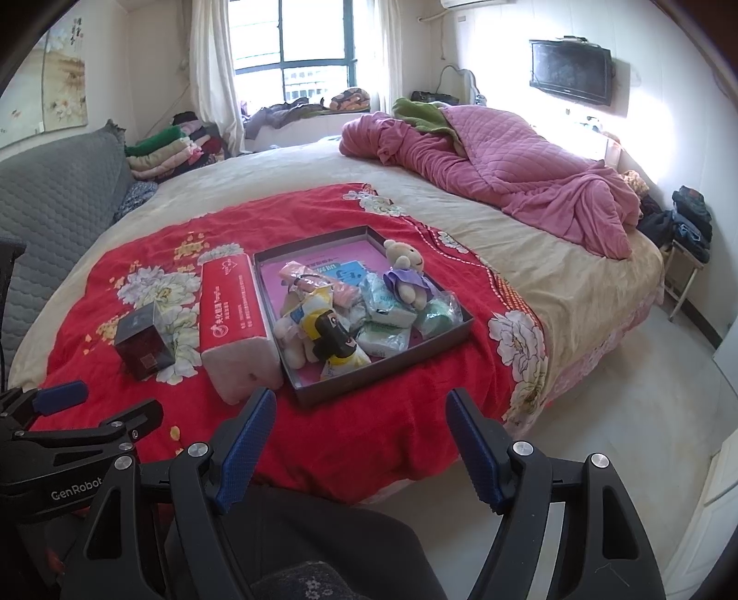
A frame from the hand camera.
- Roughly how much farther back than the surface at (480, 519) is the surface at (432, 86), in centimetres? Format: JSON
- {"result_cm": 196.3}
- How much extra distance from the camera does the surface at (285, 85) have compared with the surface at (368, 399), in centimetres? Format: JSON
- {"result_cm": 226.8}
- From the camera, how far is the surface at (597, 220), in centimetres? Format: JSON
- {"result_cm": 53.6}
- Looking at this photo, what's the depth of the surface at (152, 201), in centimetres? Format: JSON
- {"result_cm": 104.4}
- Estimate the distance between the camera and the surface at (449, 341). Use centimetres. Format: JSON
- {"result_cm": 32.7}
